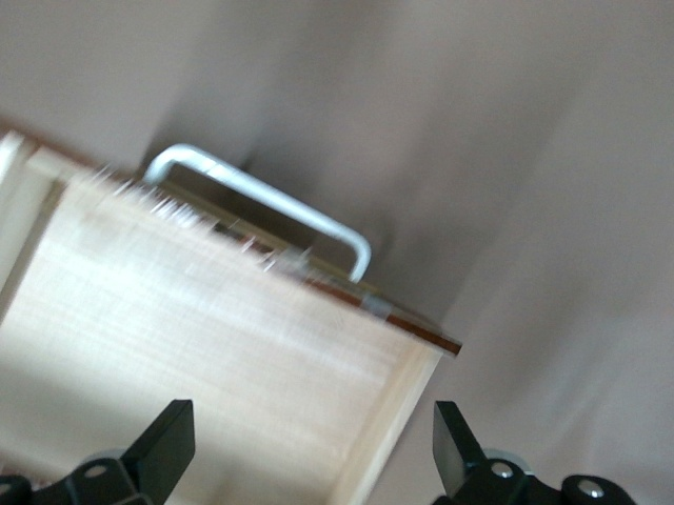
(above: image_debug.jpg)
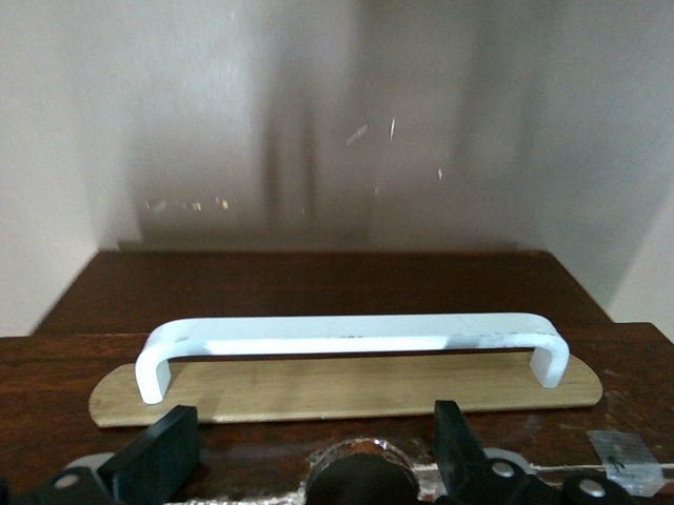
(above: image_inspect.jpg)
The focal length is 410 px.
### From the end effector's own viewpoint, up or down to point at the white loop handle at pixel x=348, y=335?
In the camera picture, the jaws need to travel toward the white loop handle at pixel x=348, y=335 by going up.

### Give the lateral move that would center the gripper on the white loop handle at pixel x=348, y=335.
Relative to the jaws, the side-to-side position of the white loop handle at pixel x=348, y=335 is 13 mm right.

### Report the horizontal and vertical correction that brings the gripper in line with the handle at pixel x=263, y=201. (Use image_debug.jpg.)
You point straight at the handle at pixel x=263, y=201 after moving 69 mm left and 97 mm up.

